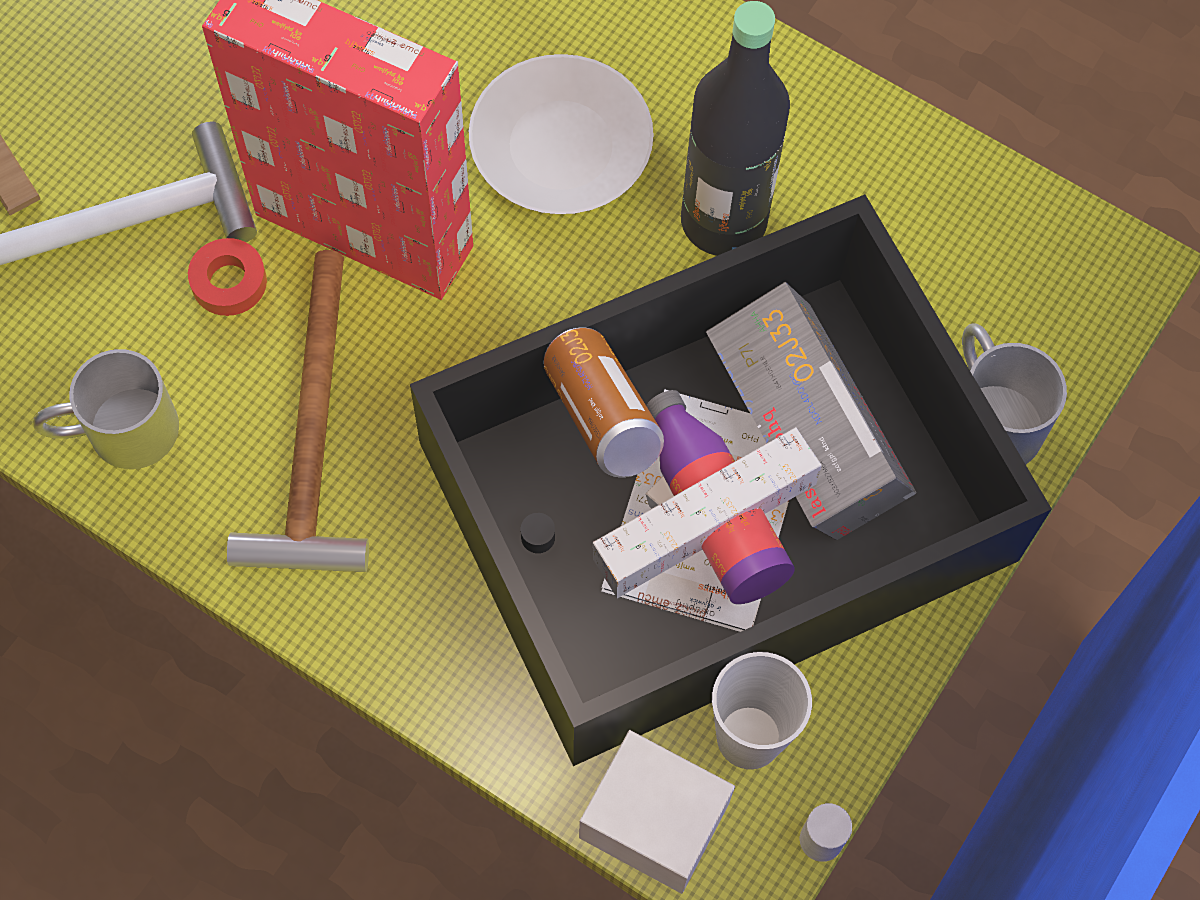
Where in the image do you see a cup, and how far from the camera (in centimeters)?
(759, 708), 159.3 centimeters

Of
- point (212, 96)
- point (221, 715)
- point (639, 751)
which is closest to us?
point (639, 751)

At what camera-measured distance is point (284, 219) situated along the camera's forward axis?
173.7cm

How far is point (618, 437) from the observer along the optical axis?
148.8 centimetres

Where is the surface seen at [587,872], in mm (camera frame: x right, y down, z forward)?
(-15, 517, 2485)

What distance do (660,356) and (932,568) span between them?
316 millimetres

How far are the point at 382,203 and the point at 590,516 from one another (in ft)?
0.99

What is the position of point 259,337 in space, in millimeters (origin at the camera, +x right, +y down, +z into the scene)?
(-288, -95, 1714)

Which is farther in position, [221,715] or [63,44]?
[221,715]

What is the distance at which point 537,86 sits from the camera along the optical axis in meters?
1.80

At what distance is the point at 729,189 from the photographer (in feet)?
5.40

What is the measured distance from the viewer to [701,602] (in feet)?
5.31

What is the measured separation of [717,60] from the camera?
5.994 feet

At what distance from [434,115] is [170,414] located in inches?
13.79

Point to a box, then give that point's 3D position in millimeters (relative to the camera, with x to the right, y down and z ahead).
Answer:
(655, 811), at (41, 267, 1502)

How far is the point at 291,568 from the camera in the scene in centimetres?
162.6

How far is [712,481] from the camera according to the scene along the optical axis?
5.057ft

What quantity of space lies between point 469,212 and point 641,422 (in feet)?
0.99

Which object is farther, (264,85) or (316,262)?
(316,262)
